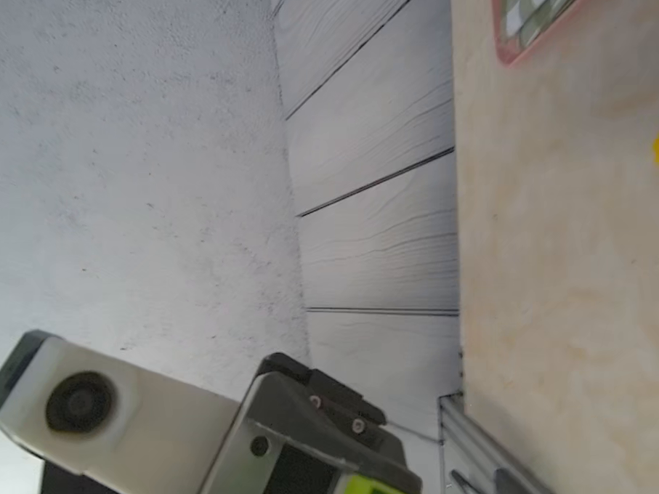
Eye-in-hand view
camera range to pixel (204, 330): 721mm
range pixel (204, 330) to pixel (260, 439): 569mm
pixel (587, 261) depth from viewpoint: 399mm
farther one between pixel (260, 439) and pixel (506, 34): pixel (506, 34)
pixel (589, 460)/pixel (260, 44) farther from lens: pixel (260, 44)
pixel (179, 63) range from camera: 698mm
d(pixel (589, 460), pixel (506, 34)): 389mm
